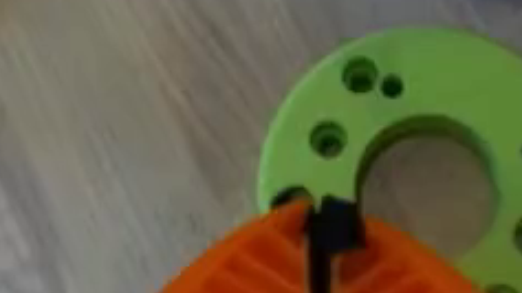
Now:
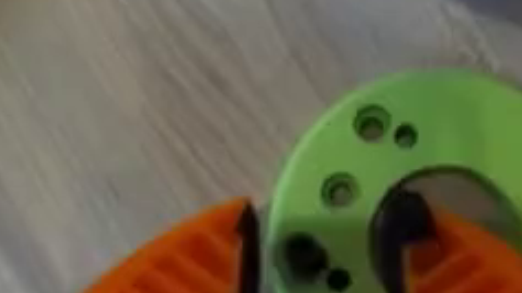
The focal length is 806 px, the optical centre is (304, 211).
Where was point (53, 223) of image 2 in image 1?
[51, 158]
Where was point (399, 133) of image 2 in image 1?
[386, 83]
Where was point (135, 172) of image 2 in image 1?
[133, 115]
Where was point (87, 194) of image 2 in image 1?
[85, 133]
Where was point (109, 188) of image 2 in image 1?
[106, 128]
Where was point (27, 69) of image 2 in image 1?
[42, 15]
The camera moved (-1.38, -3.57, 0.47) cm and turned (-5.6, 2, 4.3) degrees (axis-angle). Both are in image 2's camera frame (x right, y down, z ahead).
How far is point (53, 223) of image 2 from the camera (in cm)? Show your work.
Same point in image 1: (51, 158)
Lens distortion: small
Corrected for the turn = (51, 158) rotated by (5.6, -2, -4.3) degrees = (11, 98)
Disparity in y = 98 - 223 = -125 px
Pixels from centre = 98 - 211 = -113 px
Depth = (focal length * move down - pixels from centre * move ahead) / disparity = (806 * (-3.57) - (-113) * 0.47) / (-125) = (-2877.42 - (-53.11)) / (-125) = -2824.31 / (-125) = 22.6 cm
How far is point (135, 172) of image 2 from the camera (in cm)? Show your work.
Same point in image 1: (133, 115)
Lens distortion: small
Corrected for the turn = (133, 115) rotated by (5.6, -2, -4.3) degrees = (90, 47)
Disparity in y = 47 - 172 = -125 px
Pixels from centre = 47 - 211 = -164 px
Depth = (focal length * move down - pixels from centre * move ahead) / disparity = (806 * (-3.57) - (-164) * 0.47) / (-125) = (-2877.42 - (-77.08)) / (-125) = -2800.34 / (-125) = 22.4 cm
